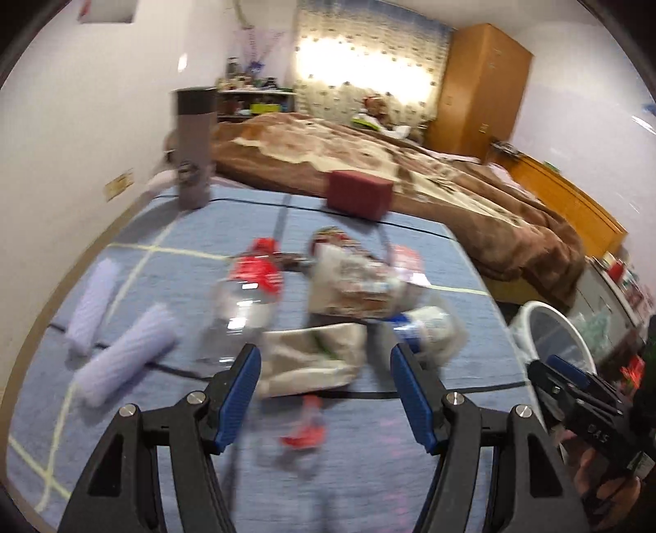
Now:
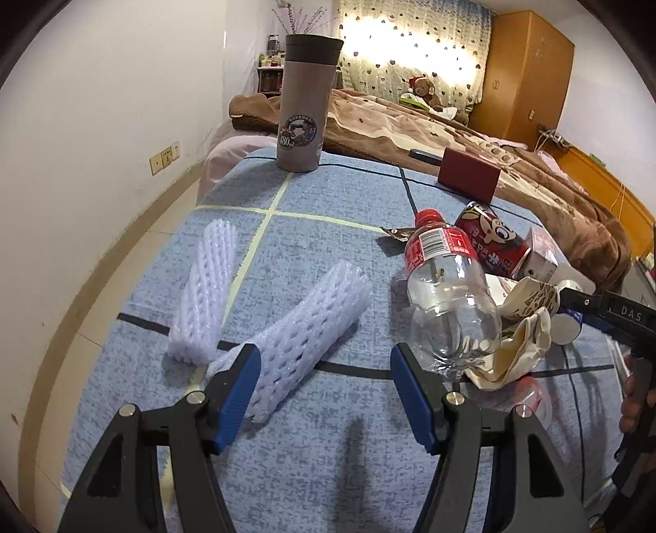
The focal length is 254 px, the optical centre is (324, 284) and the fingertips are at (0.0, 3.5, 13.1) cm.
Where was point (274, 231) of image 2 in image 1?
[149, 264]
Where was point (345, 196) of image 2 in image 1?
[215, 229]
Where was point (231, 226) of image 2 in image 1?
[117, 262]
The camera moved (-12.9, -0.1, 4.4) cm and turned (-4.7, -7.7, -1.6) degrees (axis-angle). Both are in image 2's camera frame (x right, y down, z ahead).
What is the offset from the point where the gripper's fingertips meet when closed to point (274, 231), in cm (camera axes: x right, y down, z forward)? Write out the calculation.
In image 1: (149, 264)
Lens distortion: too large to triangulate
Depth by eye ≈ 23.1 cm
Right of the camera ≈ -4.6 cm
Down from the camera ≈ -5.0 cm
From the fingertips = (right, down, depth) - fingertips = (-4.6, -5.0, 23.1) - (0.0, 3.5, 13.1) = (-4.6, -8.5, 10.0) cm
Would closing now pinch that exact spot? no
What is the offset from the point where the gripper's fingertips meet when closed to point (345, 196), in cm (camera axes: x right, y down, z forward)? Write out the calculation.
In image 1: (215, 229)
Lens distortion: too large to triangulate
Depth by eye ≈ 29.1 cm
Right of the camera ≈ 2.5 cm
Down from the camera ≈ -10.6 cm
From the fingertips = (right, down, depth) - fingertips = (2.5, -10.6, 29.1) - (0.0, 3.5, 13.1) = (2.5, -14.1, 16.0) cm
Would closing now pinch that exact spot? no
